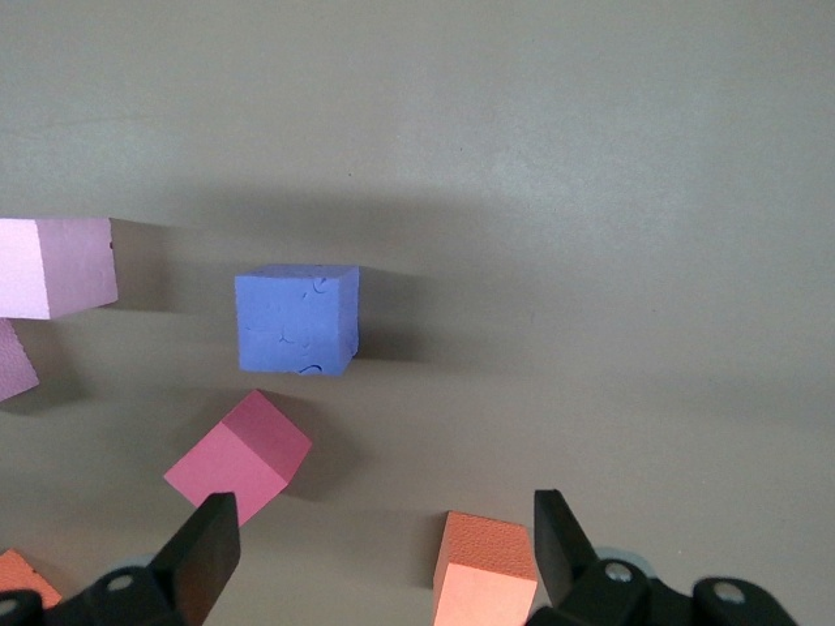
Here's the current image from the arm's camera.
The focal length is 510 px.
> If the camera photo were rotated 180 degrees, which side of the orange block seen at 485,573 would the pink block seen at 251,455 appear on: right or left?
Right
> To push the pink block seen at 251,455 toward the orange block seen at 485,573, which side of the pink block seen at 251,455 does my hand go on, left or right, from the camera's view?
Left
> If you index the photo as a matrix with rows counted from the top, does the orange block seen at 485,573 sit in a later row than the pink block seen at 251,455?
Yes
